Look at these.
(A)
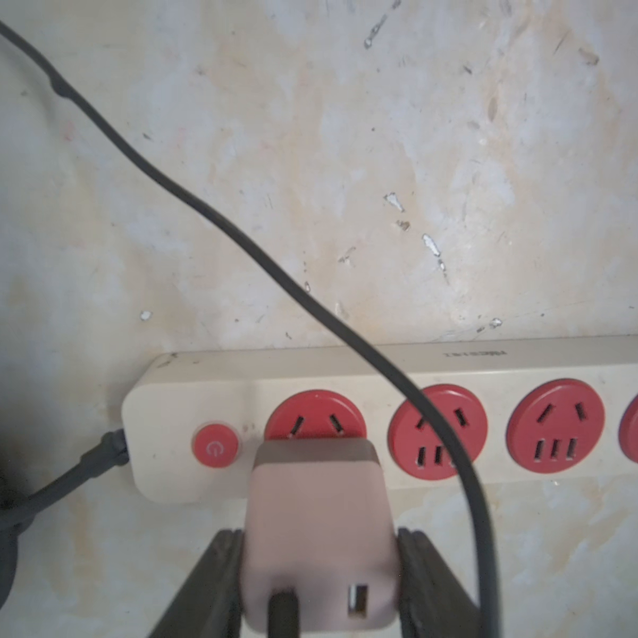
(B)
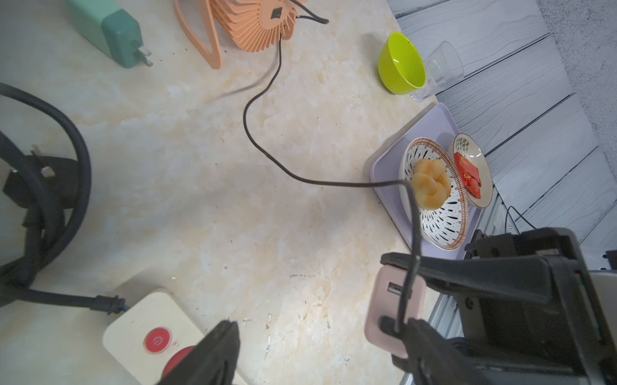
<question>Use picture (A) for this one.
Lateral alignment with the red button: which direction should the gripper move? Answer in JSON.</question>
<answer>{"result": "left"}</answer>
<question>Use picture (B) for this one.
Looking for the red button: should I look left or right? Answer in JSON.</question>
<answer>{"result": "left"}</answer>
